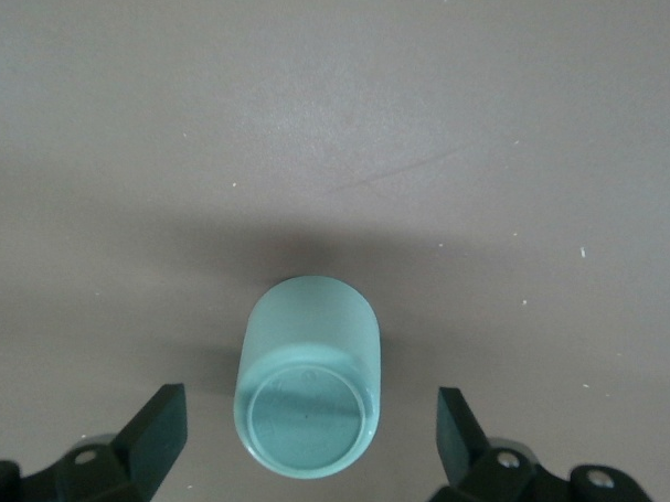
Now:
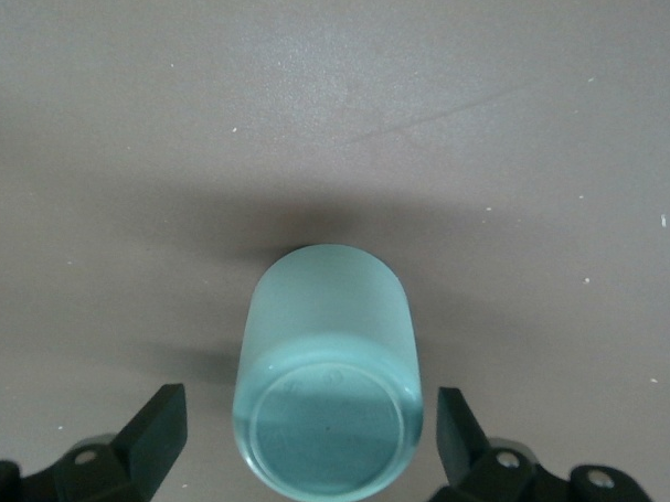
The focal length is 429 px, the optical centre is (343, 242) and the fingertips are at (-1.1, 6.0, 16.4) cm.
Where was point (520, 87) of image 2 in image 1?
[461, 148]
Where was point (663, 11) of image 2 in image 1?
[569, 90]
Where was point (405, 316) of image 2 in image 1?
[374, 332]
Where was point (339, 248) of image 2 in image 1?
[321, 279]
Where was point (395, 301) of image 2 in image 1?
[366, 321]
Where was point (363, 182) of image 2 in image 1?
[339, 225]
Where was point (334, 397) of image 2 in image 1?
[310, 392]
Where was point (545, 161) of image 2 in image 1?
[485, 206]
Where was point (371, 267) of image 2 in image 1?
[347, 294]
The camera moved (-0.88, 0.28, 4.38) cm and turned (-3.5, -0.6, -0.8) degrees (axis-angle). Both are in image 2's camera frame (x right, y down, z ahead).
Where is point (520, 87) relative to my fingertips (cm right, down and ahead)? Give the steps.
In image 1: (461, 148)
Lens distortion: small
Corrected for the turn = (461, 148) rotated by (3.5, 0.6, 0.8) degrees = (469, 122)
Shift in x = 469 - 520 = -51 px
Pixels from centre = 469 - 343 = 126 px
Depth = (focal length · move right - pixels from centre · move ahead) / shift = (429 · (-0.88) - 126 · 4.38) / (-51) = (-377.52 - 551.88) / (-51) = -929.4 / (-51) = 18.2 cm
Right of the camera = (x - centre x) · depth / focal length = (520 - 343) · 18.2 / 429 = 7.5 cm
Down from the camera = (y - centre y) · depth / focal length = (87 - 242) · 18.2 / 429 = -6.6 cm
From the fingertips = (right, down, depth) - fingertips = (7.5, -6.6, 18.2) - (-1.1, 6.0, 16.4) = (8.6, -12.6, 1.8) cm
Between the fingers? no
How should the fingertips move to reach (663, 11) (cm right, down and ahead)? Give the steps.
In image 1: (569, 90)
Lens distortion: small
Corrected for the turn = (569, 90) rotated by (3.5, 0.6, 0.8) degrees = (583, 62)
Shift in x = 583 - 663 = -80 px
Pixels from centre = 583 - 343 = 240 px
Depth = (focal length · move right - pixels from centre · move ahead) / shift = (429 · (-0.88) - 240 · 4.38) / (-80) = (-377.52 - 1051.2) / (-80) = -1428.72 / (-80) = 17.9 cm
Right of the camera ≈ 13.5 cm
Down from the camera ≈ -9.7 cm
From the fingertips = (right, down, depth) - fingertips = (13.5, -9.7, 17.9) - (-1.1, 6.0, 16.4) = (14.6, -15.7, 1.5) cm
Between the fingers? no
